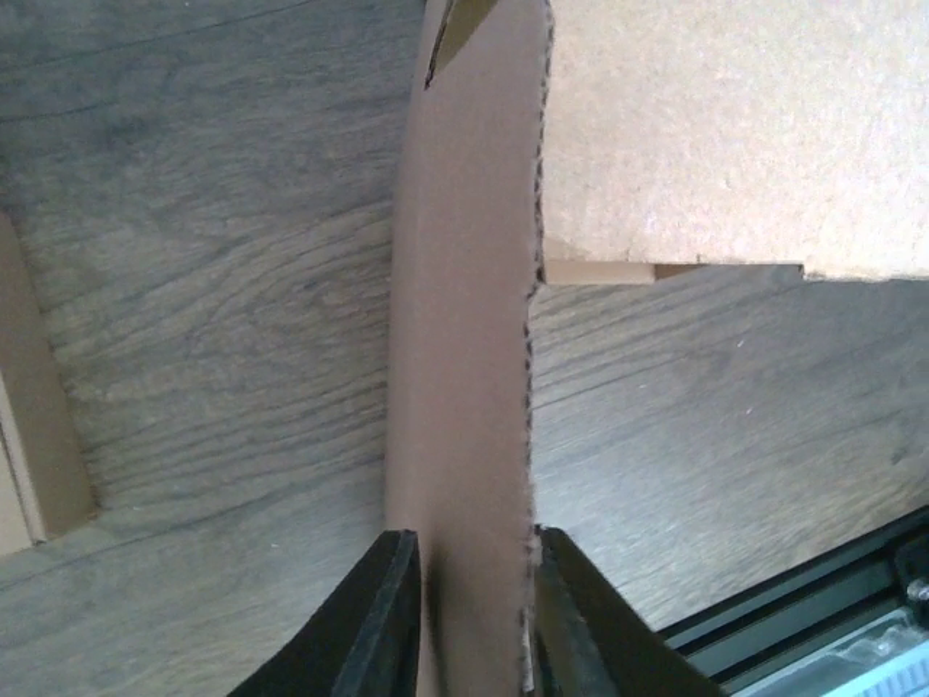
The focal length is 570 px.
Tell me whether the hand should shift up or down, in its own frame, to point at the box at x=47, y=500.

Move down.

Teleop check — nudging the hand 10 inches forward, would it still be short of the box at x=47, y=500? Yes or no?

No.

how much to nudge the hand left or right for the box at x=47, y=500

Close to 8.3 inches left.

